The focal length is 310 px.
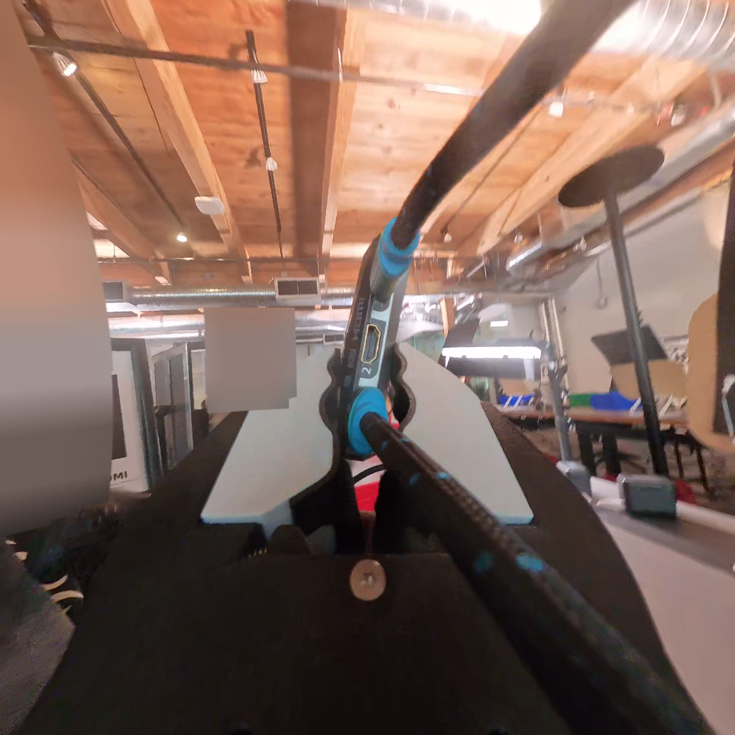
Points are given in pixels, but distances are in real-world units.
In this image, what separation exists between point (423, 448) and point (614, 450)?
2.834 m

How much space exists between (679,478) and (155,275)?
6.606 m

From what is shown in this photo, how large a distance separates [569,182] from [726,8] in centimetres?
121.4

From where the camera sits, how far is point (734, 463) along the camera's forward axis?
2.712 meters

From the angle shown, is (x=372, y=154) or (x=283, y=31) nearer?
(x=283, y=31)

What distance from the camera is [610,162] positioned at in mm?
1373

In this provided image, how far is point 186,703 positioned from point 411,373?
0.288 feet

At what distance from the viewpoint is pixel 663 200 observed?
3.984 meters

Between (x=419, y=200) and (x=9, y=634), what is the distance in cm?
34.3

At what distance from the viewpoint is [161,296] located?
4528 mm

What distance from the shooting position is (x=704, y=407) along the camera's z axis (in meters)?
0.460

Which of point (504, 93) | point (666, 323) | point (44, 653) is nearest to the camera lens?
point (504, 93)

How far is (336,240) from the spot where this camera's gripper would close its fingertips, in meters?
5.152

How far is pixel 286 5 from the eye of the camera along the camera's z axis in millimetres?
1930

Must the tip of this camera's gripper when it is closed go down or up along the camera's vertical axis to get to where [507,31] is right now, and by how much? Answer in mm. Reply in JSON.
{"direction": "up", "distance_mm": 1606}

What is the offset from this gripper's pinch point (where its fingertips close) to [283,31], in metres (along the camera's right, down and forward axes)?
(-0.562, -2.242, 1.919)

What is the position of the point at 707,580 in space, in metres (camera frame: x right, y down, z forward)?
(0.423, 0.265, 0.384)

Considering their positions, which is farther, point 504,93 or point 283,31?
point 283,31

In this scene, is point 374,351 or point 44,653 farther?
point 44,653

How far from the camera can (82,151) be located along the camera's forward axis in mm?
2835

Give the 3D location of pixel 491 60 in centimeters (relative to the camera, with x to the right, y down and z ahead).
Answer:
(95.9, -237.6, 238.8)

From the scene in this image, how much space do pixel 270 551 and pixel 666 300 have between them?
5.763 meters

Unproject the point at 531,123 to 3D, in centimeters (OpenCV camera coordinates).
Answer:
(161.4, -239.2, 302.7)

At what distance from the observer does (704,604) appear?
34.7 centimetres

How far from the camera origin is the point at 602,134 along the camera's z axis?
9.415 ft

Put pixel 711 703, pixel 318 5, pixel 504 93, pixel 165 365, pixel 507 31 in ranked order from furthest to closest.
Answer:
pixel 318 5
pixel 507 31
pixel 165 365
pixel 711 703
pixel 504 93

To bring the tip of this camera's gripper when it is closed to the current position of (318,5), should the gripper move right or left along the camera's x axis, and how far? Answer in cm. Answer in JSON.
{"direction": "left", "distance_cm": 31.2}
